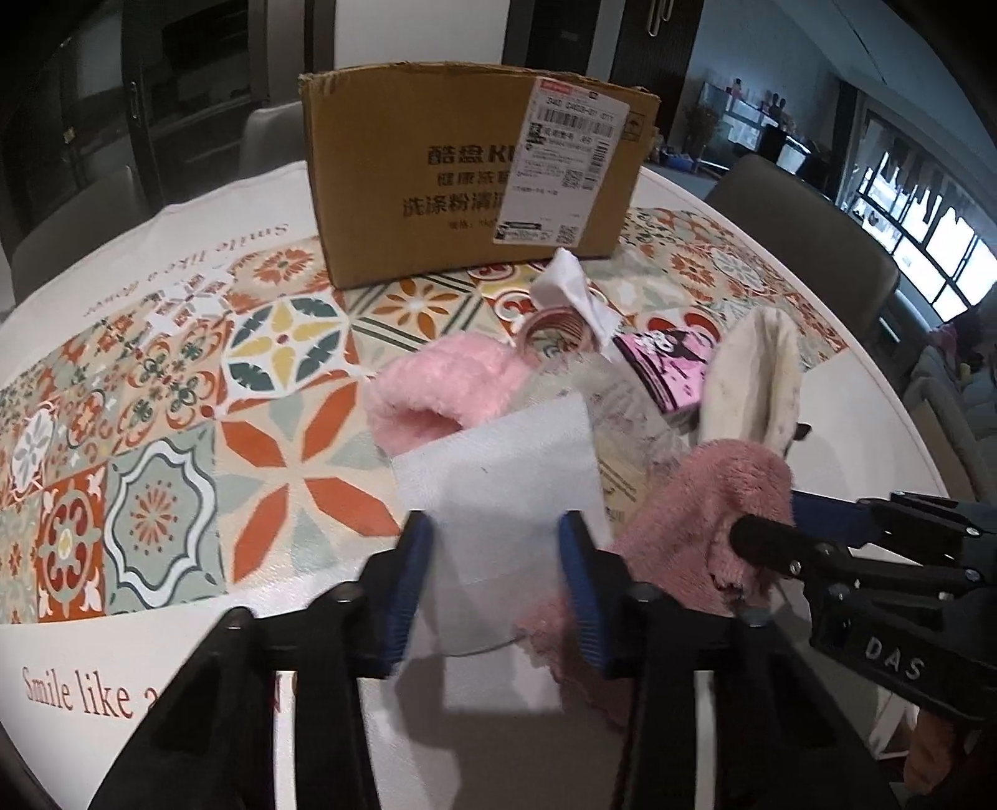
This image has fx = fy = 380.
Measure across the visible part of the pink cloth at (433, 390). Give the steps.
Actual size ≈ 6.7 cm
Edge pixels: (367, 415), (522, 358)
Size in pixels = √((522 − 367)² + (415 − 358)²) = 165 px
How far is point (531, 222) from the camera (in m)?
0.246
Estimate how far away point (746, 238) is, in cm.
41.8
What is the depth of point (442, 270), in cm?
25.8
